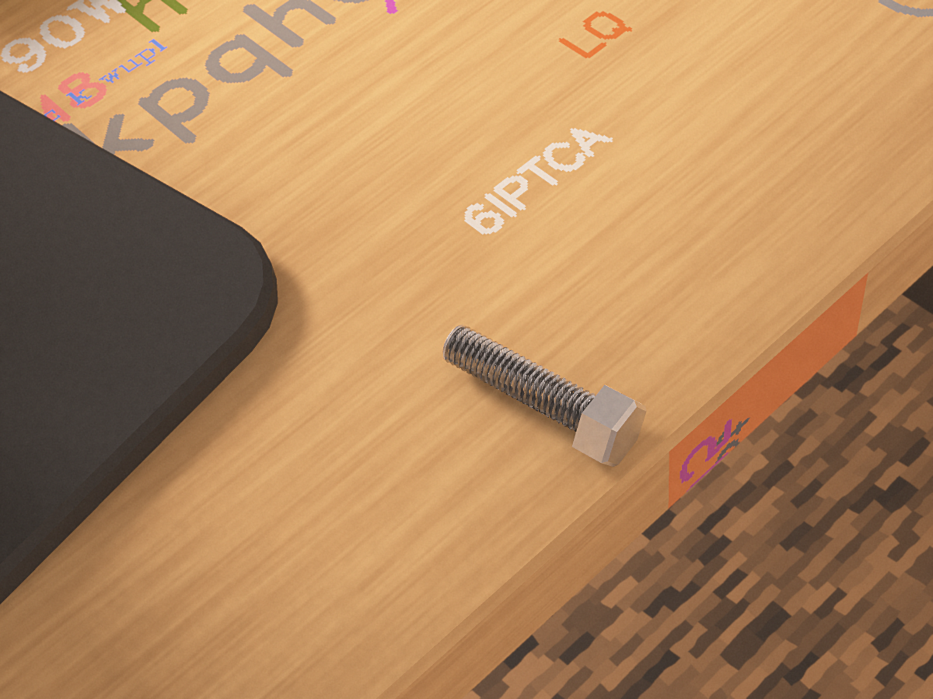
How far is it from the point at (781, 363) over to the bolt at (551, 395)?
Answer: 2.4 inches
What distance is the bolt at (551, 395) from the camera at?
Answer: 12.8 inches
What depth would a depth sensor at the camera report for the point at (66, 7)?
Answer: 17.4 inches
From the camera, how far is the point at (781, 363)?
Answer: 13.6 inches
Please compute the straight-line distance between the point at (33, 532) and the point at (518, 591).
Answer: 4.3 inches
